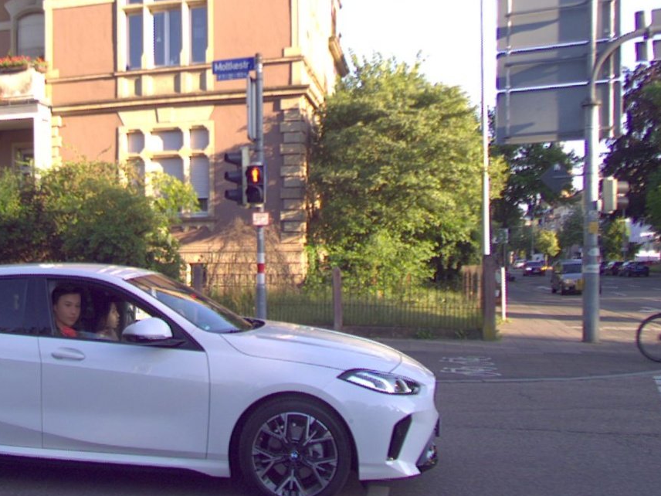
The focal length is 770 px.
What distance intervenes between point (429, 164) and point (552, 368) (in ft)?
26.4

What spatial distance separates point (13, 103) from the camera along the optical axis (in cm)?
2027

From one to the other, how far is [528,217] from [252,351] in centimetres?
6422

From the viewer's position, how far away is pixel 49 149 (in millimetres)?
20931

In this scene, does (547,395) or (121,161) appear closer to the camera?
(547,395)

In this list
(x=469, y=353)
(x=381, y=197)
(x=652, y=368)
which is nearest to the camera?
(x=652, y=368)

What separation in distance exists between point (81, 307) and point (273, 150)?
574 inches

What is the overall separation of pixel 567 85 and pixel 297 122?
22.7 ft

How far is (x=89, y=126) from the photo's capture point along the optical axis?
20.9 metres

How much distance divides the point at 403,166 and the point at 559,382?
9.03 m

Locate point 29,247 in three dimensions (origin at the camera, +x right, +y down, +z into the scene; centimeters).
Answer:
(-741, -2, 1808)

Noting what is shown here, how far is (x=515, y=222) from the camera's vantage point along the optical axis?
62.2 m

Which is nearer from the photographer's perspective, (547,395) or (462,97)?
(547,395)

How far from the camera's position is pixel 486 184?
769 inches

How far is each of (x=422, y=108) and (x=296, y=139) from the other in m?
3.12

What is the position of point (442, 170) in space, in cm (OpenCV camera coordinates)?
(254, -179, 1921)

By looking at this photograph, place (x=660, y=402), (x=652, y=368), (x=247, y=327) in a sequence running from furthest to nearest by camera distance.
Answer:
1. (x=652, y=368)
2. (x=660, y=402)
3. (x=247, y=327)

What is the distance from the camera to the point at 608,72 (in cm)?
1528

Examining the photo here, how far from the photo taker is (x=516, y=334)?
1603cm

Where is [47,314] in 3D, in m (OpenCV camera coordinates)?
(-1.95, 0.45, 5.07)

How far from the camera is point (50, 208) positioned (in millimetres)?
17000

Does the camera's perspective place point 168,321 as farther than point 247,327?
No

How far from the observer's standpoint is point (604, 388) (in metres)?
9.69
